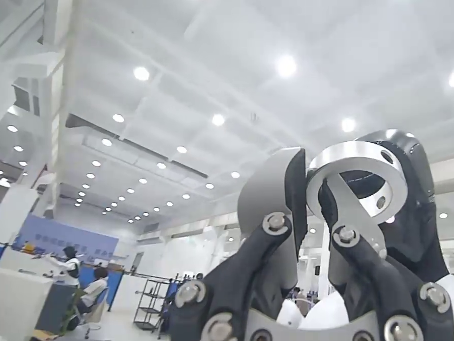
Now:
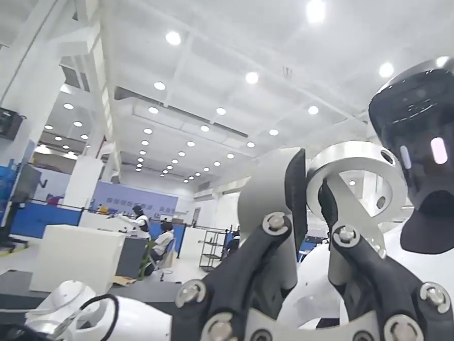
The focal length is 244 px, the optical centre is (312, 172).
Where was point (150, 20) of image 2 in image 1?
[120, 54]
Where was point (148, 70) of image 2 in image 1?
[109, 102]
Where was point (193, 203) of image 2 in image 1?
[136, 246]
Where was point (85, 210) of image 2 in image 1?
[9, 246]
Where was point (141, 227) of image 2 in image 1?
[71, 272]
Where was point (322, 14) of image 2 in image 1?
[291, 70]
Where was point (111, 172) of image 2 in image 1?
[46, 205]
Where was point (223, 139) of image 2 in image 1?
[180, 178]
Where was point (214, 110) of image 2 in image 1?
[175, 148]
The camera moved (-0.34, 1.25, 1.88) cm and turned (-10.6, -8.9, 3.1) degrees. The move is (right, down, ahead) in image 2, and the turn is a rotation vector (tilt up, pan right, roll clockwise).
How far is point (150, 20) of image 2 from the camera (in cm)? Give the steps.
Match in image 1: (120, 54)
Lens distortion: too large to triangulate
Depth ≈ 454.3 cm
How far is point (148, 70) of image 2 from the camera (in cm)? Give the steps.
Match in image 1: (109, 102)
Lens distortion: too large to triangulate
Depth ≈ 574.7 cm
